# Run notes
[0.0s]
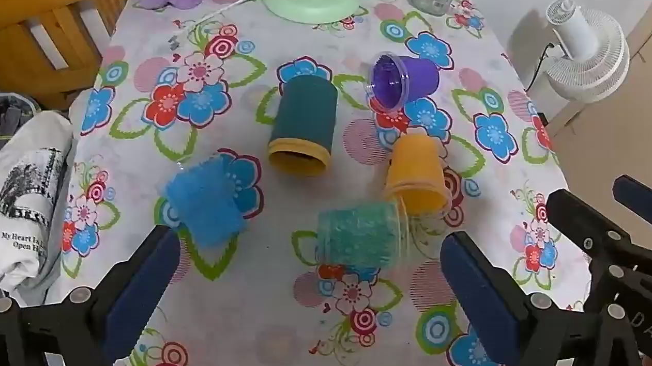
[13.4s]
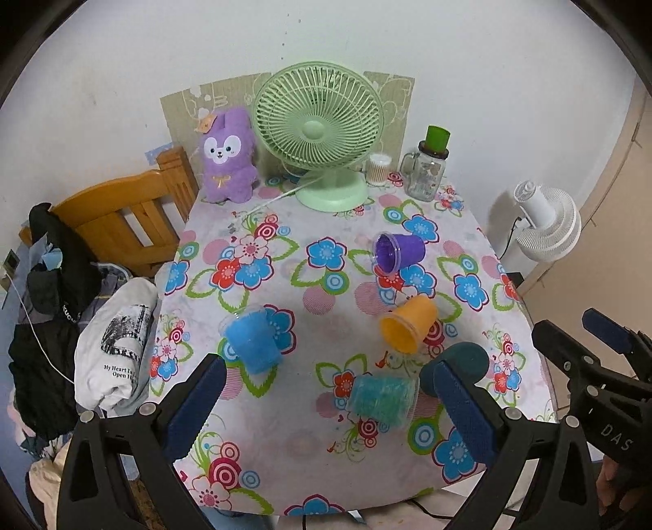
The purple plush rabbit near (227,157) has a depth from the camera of 18.4 inches.
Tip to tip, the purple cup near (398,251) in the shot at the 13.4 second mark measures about 3.7 inches.
